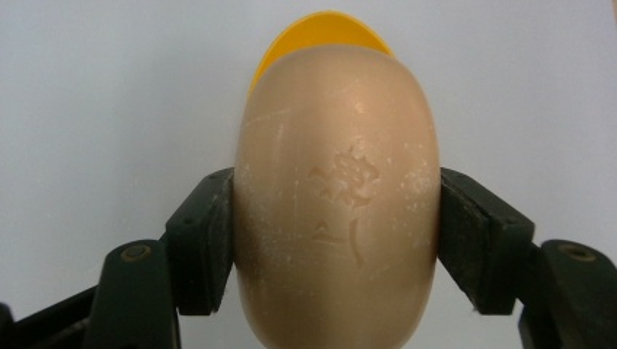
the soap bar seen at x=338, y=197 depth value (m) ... 0.069
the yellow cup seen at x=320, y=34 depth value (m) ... 0.191
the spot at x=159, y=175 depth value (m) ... 0.175
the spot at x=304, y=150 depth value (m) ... 0.070
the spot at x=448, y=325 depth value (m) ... 0.177
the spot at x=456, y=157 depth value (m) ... 0.187
